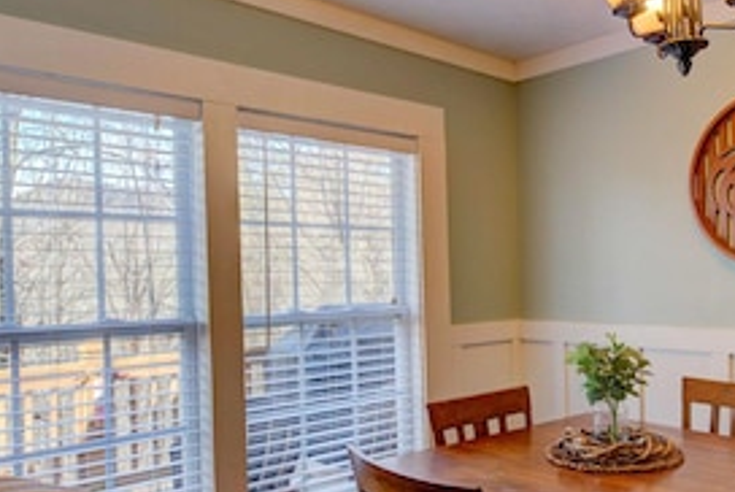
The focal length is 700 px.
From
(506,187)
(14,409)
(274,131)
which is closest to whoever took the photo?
(14,409)

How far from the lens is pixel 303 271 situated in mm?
2741

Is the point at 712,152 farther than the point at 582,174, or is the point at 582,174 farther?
the point at 582,174

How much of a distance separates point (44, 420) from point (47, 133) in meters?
0.82

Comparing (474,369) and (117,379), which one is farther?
(474,369)

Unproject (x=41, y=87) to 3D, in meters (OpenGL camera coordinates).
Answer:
(-0.86, 0.44, -2.27)

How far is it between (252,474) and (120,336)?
0.65 metres

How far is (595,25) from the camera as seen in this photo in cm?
277

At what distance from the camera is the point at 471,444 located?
2.18 meters

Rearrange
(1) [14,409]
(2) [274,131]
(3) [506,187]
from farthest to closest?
(3) [506,187] > (2) [274,131] > (1) [14,409]

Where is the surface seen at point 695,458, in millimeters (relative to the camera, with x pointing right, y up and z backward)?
(937, -608, -1807)

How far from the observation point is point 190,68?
2.49 meters

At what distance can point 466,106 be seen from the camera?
3175 mm

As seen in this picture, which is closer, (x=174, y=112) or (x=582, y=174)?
(x=174, y=112)

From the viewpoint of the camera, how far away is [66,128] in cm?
233

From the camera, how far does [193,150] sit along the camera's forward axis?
2.51 meters

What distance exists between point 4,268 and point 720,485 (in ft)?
6.59

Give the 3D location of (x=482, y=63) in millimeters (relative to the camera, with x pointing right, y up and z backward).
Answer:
(558, 835, -3212)

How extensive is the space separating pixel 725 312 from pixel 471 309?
3.74 ft

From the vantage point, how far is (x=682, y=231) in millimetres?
2548

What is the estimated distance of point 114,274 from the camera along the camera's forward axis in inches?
93.8

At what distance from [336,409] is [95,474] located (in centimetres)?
83

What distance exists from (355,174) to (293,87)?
1.35 feet
